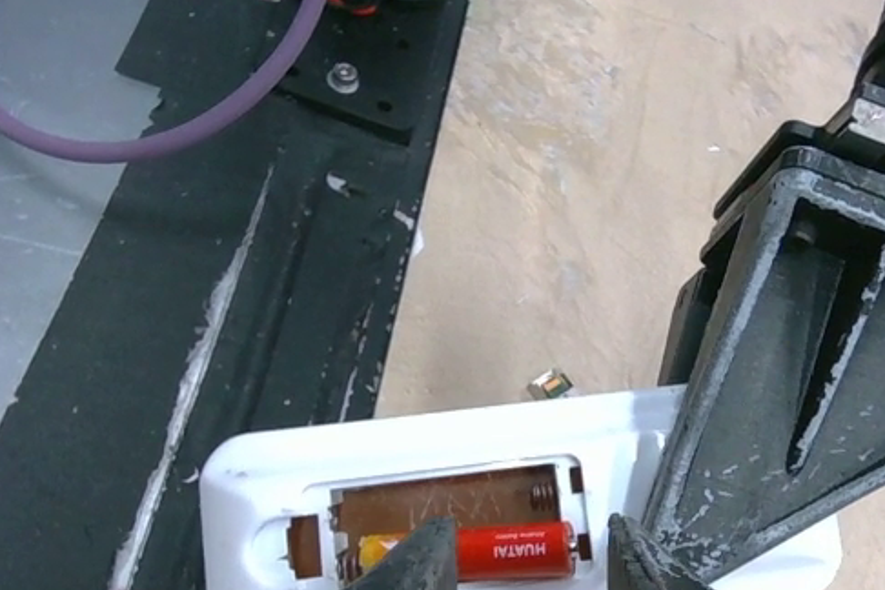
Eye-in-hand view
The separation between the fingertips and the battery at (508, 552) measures 0.8 cm.
